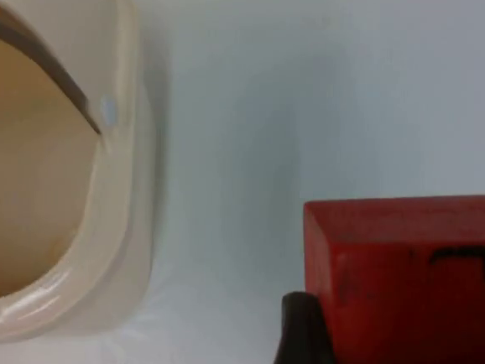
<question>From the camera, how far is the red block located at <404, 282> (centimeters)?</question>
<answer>10 cm or so.</answer>
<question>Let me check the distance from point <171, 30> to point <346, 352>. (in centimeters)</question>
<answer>Somewhere around 45 cm.</answer>
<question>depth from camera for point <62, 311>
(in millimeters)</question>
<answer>Its depth is about 259 mm.</answer>
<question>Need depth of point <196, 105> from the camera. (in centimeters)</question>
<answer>Estimated at 46 cm.</answer>
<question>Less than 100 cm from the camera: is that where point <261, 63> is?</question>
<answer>yes</answer>
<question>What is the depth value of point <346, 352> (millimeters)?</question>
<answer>96 mm, roughly.</answer>
